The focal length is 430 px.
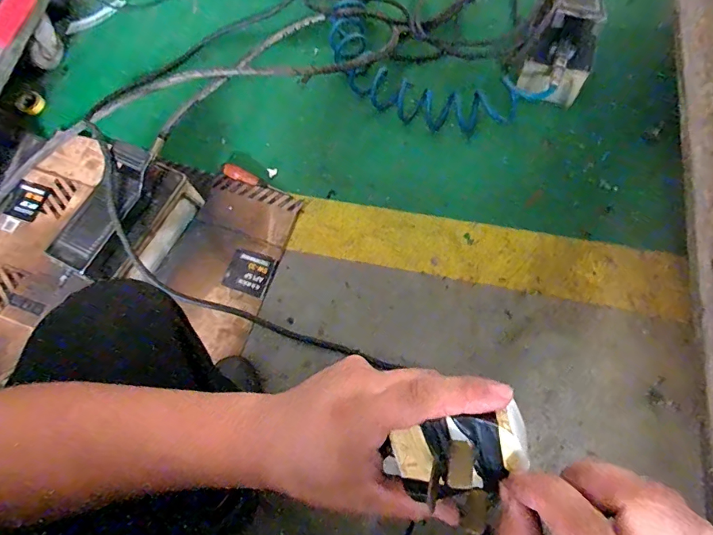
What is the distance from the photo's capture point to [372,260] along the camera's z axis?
892mm

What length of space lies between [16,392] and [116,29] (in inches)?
43.97

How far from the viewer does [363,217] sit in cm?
93.5

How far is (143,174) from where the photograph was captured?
2.520 ft

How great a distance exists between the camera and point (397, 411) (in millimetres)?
219

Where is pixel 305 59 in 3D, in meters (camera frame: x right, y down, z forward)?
(-0.125, -0.509, 1.059)

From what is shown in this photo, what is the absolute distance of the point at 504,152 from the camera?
0.96 metres

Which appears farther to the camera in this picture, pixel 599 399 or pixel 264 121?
pixel 264 121

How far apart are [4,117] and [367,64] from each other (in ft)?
2.56

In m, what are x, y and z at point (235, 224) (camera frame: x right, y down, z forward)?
(-0.254, -0.091, 0.908)

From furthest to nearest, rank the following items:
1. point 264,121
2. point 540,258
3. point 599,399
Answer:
1. point 264,121
2. point 540,258
3. point 599,399

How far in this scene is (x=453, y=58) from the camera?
100.0 centimetres

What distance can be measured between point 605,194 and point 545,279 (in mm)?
247

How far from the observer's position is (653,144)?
92.7 cm

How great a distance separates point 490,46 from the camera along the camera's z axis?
38.84 inches

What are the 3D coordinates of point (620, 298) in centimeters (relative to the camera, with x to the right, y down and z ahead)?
(52.4, 6.2, 86.0)

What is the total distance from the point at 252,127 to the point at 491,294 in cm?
65.7

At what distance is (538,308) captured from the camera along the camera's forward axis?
2.809 feet

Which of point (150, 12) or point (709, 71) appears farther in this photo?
point (150, 12)

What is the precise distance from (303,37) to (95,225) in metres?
0.66

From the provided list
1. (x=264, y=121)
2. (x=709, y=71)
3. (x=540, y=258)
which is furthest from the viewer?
(x=264, y=121)

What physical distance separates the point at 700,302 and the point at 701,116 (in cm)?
22.8

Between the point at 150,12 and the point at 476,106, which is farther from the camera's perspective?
the point at 150,12
